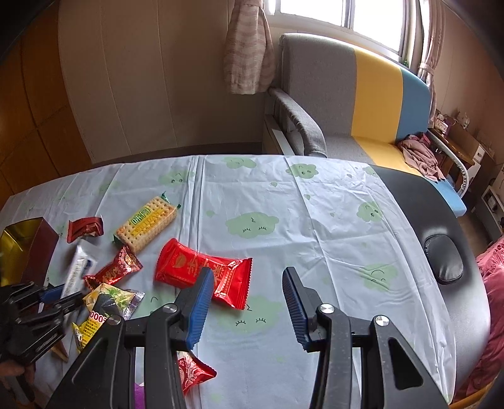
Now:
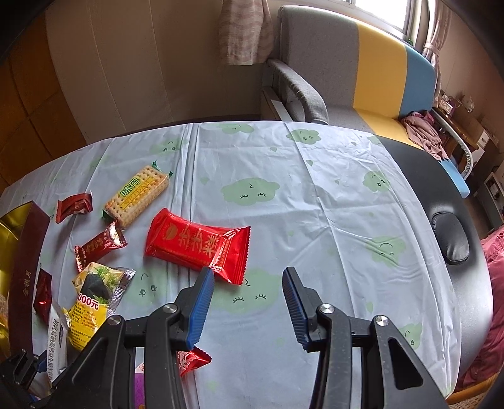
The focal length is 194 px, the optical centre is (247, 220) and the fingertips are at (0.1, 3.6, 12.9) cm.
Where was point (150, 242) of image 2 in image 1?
[160, 268]
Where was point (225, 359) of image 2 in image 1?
[229, 374]
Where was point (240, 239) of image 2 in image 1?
[243, 269]
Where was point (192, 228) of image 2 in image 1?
[199, 258]
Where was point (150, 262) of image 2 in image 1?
[160, 287]
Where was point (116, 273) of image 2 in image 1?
[127, 295]
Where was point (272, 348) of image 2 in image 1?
[272, 365]
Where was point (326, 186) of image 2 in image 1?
[322, 219]
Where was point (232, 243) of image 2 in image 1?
[236, 272]
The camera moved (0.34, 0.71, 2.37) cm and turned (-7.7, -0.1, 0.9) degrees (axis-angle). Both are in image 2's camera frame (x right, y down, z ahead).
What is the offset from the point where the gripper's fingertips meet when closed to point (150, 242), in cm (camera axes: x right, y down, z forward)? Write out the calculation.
Same point in image 1: (160, 268)
Lens distortion: too large to triangulate
Estimated depth ≈ 18.7 cm
Right of the camera ≈ -10.4 cm
Down from the camera ≈ 2.3 cm
From the fingertips = (right, down, depth) - fingertips = (-10.4, 2.3, 18.7) - (0.1, 3.6, 12.9) = (-10.5, -1.3, 5.8) cm
Between the fingers? no
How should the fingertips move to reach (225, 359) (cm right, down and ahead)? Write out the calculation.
Same point in image 1: (229, 374)
Lens distortion: too large to triangulate
Estimated depth ≈ 14.1 cm
Right of the camera ≈ -2.1 cm
Down from the camera ≈ 12.6 cm
From the fingertips = (right, down, depth) - fingertips = (-2.1, 12.6, 14.1) - (0.1, 3.6, 12.9) = (-2.2, 9.0, 1.2) cm
Between the fingers? no
